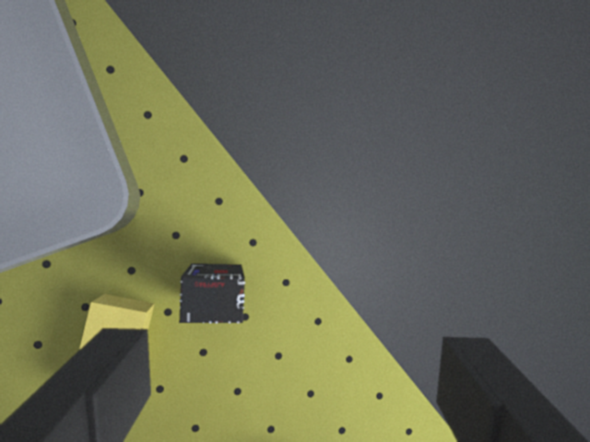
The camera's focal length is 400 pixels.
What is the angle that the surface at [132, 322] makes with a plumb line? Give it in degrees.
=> 90
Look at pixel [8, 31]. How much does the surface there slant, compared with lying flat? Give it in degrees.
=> 0
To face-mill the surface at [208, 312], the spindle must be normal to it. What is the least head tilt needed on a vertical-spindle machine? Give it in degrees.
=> 0
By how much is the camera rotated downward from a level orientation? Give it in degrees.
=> 81
